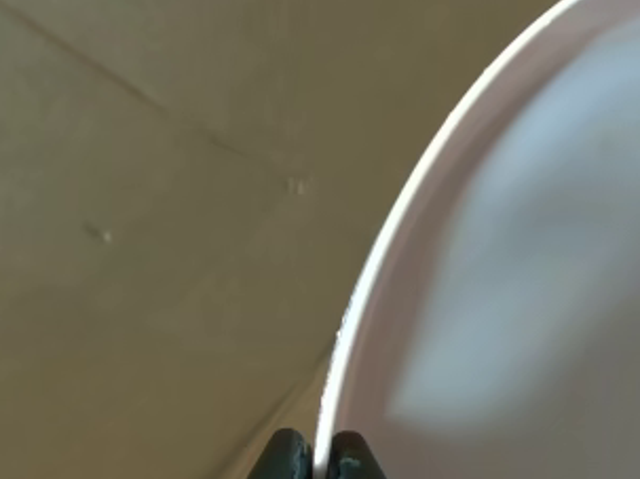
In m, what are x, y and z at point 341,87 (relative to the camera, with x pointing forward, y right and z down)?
(0.482, 0.015, -0.107)

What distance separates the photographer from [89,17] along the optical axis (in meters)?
0.411

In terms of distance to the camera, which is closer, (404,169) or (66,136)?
(66,136)

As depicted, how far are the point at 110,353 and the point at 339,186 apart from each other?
22.1cm

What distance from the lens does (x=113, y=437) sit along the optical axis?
0.585 metres

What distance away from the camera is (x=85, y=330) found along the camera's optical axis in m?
0.522

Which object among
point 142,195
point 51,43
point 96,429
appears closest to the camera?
point 51,43

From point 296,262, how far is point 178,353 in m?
0.122

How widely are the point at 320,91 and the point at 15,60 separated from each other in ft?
0.645

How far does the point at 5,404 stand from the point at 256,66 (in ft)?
1.073

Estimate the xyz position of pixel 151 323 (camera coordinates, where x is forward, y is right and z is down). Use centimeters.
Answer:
(53.6, -13.2, 6.6)

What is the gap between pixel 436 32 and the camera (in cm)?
48.1

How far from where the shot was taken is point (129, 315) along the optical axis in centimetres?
52.7

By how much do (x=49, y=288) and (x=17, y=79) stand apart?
0.155 meters

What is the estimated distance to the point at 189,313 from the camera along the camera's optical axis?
0.542 m

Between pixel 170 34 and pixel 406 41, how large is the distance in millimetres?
163

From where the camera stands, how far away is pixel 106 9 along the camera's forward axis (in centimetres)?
41.1

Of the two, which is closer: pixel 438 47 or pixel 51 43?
pixel 51 43

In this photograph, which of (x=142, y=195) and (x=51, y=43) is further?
(x=142, y=195)

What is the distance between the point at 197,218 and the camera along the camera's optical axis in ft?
1.644

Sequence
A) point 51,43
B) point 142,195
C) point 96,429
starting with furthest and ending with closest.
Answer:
point 96,429, point 142,195, point 51,43

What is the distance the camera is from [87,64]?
424 millimetres

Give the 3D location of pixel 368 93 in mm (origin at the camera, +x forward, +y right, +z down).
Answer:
(490, 35, -105)
